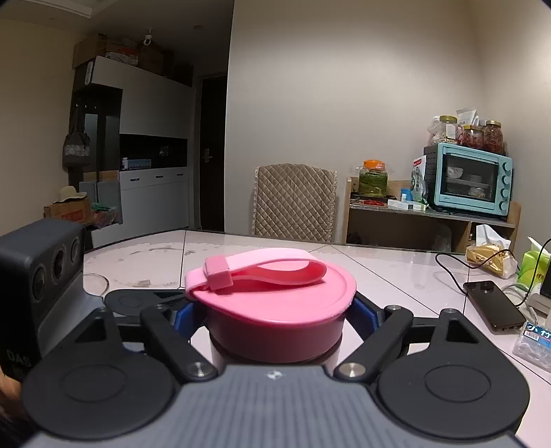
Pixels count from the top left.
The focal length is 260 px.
<question>Tell me the distance between the pale-pink silicone carry strap at x=261, y=270 and the spot at x=391, y=183. Roughly is fine. Answer in a sentence.</question>
<answer>Taking depth into account, the pale-pink silicone carry strap at x=261, y=270 and the spot at x=391, y=183 are 1291 mm apart.</answer>
<question>Find the deep-pink plastic screw cap and give the pixel.</question>
<answer>x=275, y=305</answer>
